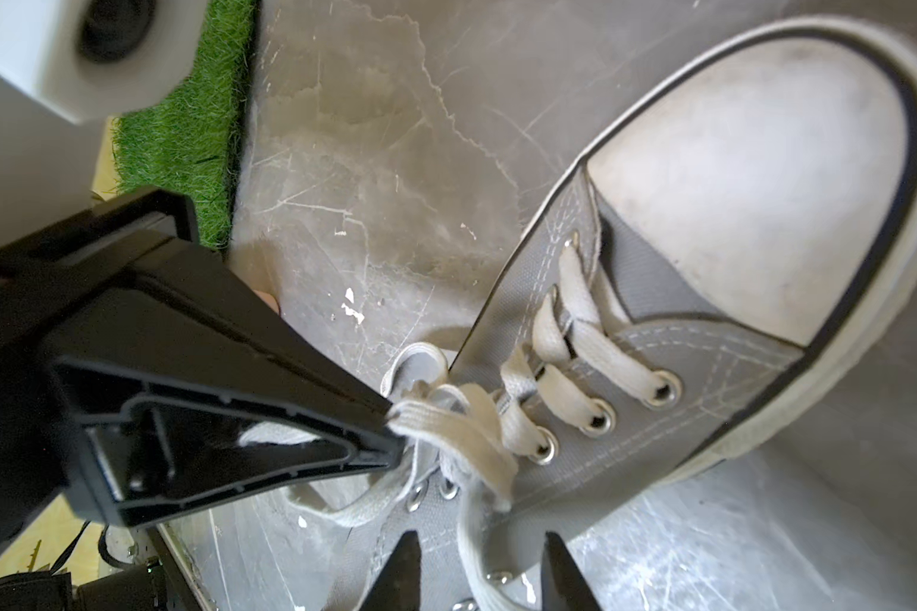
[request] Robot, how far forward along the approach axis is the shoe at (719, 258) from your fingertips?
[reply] The forward offset of the shoe at (719, 258) from the gripper's fingertips along the approach axis is 0.024 metres.
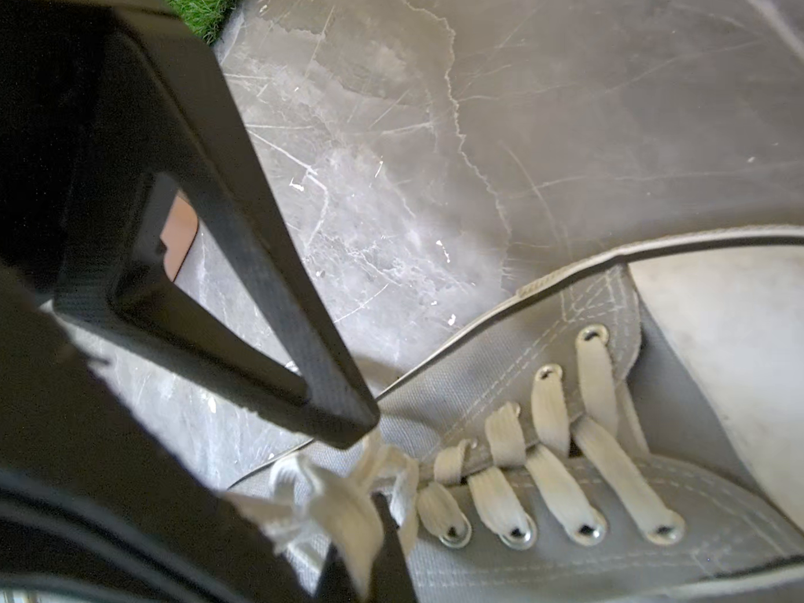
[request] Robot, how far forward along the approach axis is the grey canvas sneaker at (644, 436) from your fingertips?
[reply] The forward offset of the grey canvas sneaker at (644, 436) from the gripper's fingertips along the approach axis is 0.012 metres.
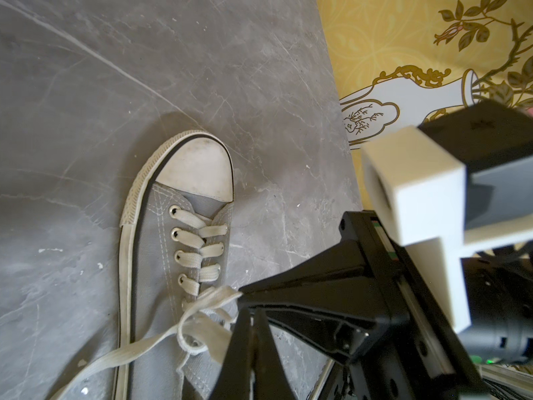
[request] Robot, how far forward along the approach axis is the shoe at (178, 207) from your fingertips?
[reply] The forward offset of the shoe at (178, 207) from the gripper's fingertips along the approach axis is 0.082 metres.
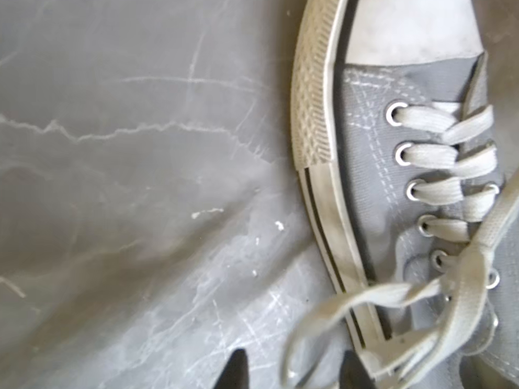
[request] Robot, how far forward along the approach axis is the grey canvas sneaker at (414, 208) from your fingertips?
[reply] The forward offset of the grey canvas sneaker at (414, 208) from the gripper's fingertips along the approach axis is 0.055 metres.
